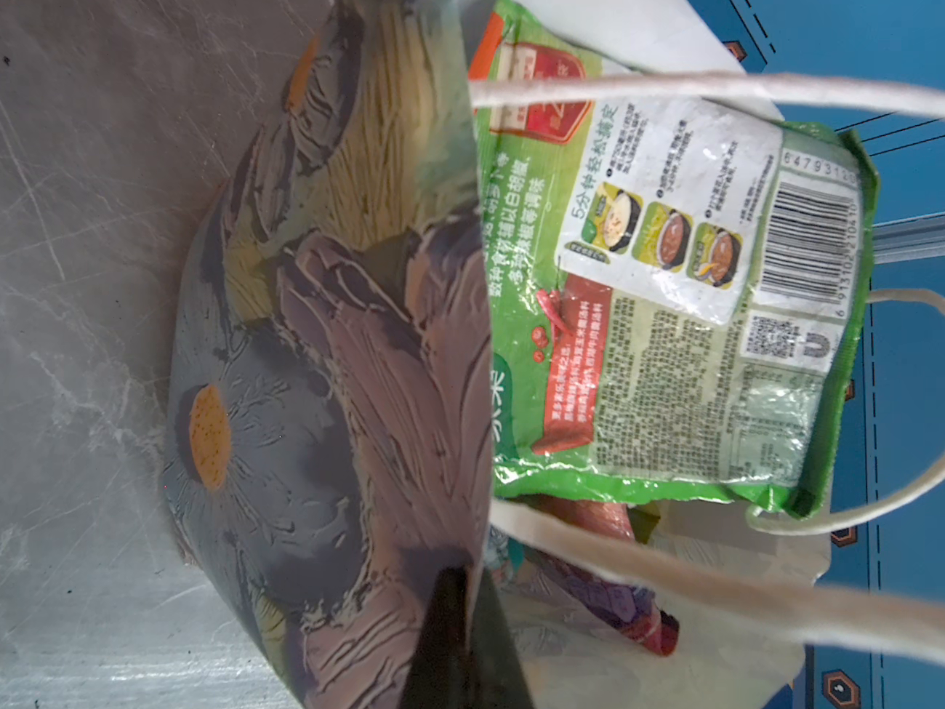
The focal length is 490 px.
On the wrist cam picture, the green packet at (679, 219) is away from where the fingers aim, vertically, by 45mm up.
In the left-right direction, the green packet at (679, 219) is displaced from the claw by 66mm to the right.
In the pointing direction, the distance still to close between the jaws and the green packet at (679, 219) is 86mm.
